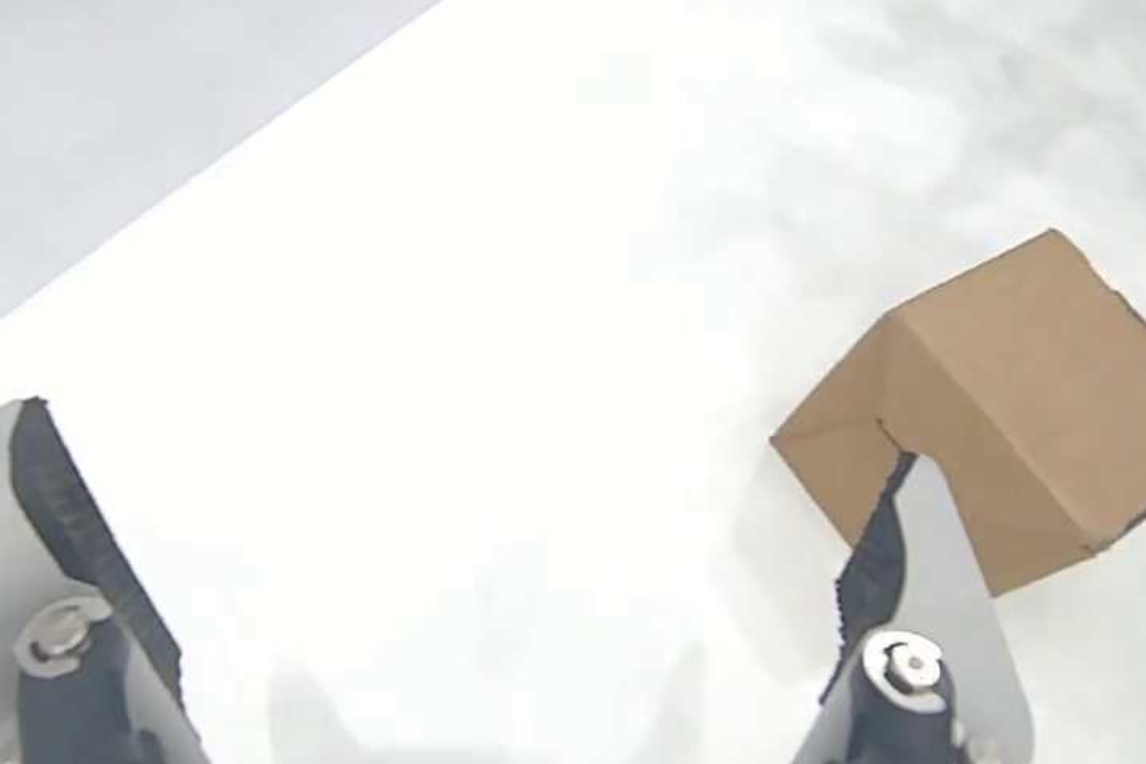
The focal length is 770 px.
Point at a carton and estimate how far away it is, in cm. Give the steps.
Pixel: (1020, 408)
Edges: (904, 302), (1096, 554)
Apparent span = sqrt((1096 - 904)**2 + (554 - 302)**2) = 317 px
Physical span ~ 8.1 cm
Distance from the camera = focal length * physical span / apparent span = 770 * 8.1 / 317 = 19.7 cm
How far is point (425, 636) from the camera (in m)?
0.233
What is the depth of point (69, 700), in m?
0.075
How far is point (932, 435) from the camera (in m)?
0.217
